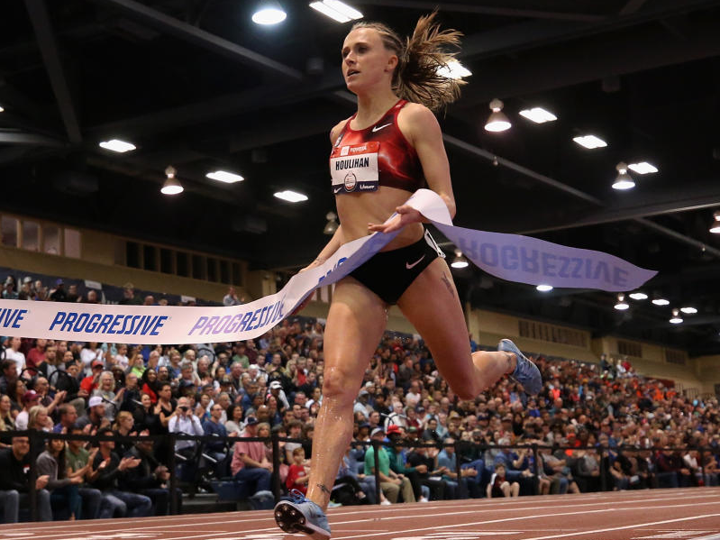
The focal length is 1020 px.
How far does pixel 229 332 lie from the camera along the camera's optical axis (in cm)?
460

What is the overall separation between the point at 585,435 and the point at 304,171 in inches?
298

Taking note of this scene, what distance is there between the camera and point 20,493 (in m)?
9.69

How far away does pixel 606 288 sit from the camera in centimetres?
460

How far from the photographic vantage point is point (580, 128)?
58.3 ft

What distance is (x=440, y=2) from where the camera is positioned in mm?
11698

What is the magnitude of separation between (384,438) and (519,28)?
6348mm

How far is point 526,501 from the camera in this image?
39.1 feet

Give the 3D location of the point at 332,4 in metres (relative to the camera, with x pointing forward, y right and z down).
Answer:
(12.54, -0.33, -3.25)

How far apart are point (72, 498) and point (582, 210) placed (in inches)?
552

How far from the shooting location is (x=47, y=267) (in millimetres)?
22497

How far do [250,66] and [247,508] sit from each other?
6077 millimetres

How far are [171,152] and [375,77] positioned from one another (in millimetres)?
14783

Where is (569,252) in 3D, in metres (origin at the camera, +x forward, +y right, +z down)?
(4.48, 0.91, -0.07)

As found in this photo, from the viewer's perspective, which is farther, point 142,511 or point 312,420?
point 312,420

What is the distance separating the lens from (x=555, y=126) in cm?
1871

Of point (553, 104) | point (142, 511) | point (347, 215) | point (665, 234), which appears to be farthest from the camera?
point (665, 234)

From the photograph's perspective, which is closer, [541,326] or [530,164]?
[530,164]

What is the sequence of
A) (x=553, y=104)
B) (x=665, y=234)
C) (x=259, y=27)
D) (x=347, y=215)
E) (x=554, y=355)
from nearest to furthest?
(x=347, y=215) < (x=259, y=27) < (x=553, y=104) < (x=665, y=234) < (x=554, y=355)

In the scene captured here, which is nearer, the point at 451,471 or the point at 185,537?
the point at 185,537

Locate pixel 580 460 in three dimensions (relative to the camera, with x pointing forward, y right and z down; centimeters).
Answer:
(1928, 413, 356)

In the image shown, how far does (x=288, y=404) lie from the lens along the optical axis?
17.0 meters

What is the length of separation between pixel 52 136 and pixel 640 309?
2908 cm
